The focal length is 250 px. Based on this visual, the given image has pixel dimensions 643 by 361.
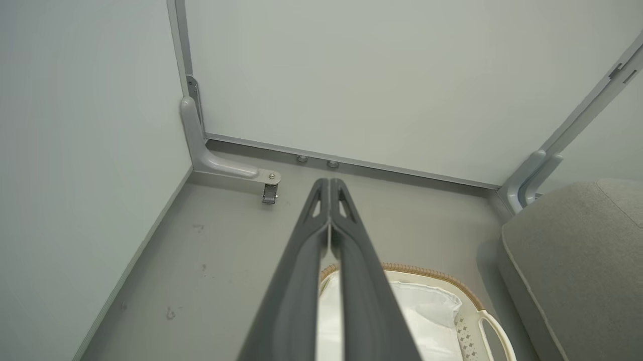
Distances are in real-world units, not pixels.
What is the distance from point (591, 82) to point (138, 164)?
0.956 meters

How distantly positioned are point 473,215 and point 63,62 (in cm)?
93.4

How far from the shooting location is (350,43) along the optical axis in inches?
19.80

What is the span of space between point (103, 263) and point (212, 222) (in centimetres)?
24.4

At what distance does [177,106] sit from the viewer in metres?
0.446

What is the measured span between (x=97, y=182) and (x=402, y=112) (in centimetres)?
59.7

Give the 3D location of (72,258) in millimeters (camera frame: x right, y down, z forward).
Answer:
(-292, 101, 268)

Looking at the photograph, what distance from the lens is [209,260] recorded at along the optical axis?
50.0cm

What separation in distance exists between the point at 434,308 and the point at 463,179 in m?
0.466

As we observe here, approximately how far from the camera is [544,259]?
44.9 cm

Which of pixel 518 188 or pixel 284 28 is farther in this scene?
pixel 518 188

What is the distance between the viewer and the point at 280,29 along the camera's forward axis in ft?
1.598

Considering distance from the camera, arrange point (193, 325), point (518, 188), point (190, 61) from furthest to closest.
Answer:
point (518, 188), point (190, 61), point (193, 325)

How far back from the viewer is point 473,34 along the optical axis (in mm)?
484

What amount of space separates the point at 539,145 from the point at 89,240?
98.7 centimetres

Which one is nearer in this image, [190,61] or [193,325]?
[193,325]

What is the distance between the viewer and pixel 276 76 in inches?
21.73

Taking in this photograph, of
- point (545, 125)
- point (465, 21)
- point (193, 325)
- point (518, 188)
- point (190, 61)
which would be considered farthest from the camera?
point (518, 188)

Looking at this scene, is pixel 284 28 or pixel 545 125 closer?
pixel 284 28

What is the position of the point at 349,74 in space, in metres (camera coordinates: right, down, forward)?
(0.062, -0.221, 0.548)

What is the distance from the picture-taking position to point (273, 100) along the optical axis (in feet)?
1.940

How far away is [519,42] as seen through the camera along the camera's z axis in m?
0.490

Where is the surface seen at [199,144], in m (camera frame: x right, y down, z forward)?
(-0.266, -0.062, 0.529)
